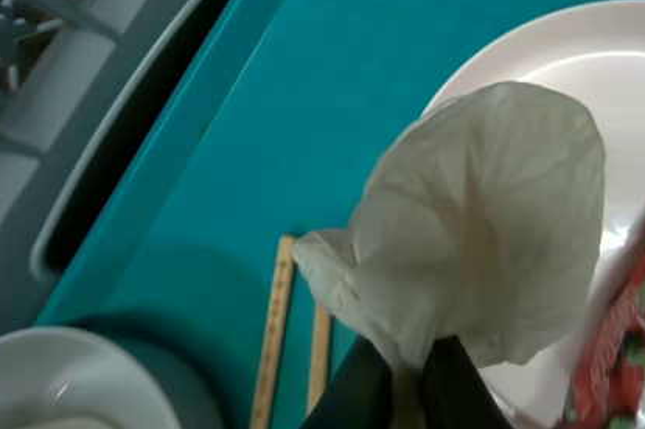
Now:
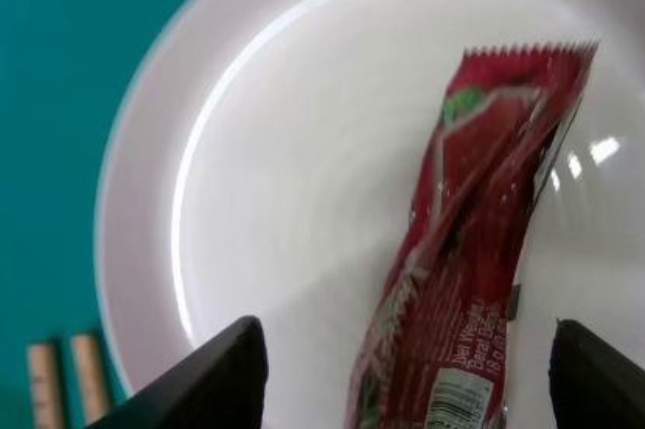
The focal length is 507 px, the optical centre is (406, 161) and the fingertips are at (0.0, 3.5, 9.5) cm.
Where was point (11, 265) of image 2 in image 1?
[275, 165]
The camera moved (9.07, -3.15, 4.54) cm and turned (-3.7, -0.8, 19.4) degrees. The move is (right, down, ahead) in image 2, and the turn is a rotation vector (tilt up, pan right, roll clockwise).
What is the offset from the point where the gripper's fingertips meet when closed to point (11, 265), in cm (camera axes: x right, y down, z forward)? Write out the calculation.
Same point in image 1: (275, 165)
Lens distortion: small
With the camera's turn undone = (275, 165) rotated by (3.7, 0.8, -19.4) degrees = (286, 175)
Shift in x = 286 - 11 = 275 px
Pixels from centre = 286 - 406 = -120 px
Depth = (focal length * move right - pixels from centre * move ahead) / shift = (507 * 9.07 - (-120) * 4.54) / 275 = (4598.49 - (-544.8)) / 275 = 5143.29 / 275 = 18.7 cm
Right of the camera ≈ -14.8 cm
Down from the camera ≈ 3.9 cm
Offset = (right, down, depth) - fingertips = (-14.8, 3.9, 18.7) - (0.0, 3.5, 9.5) = (-14.8, 0.4, 9.2) cm
If I closed now, would that point be between the fingertips? no
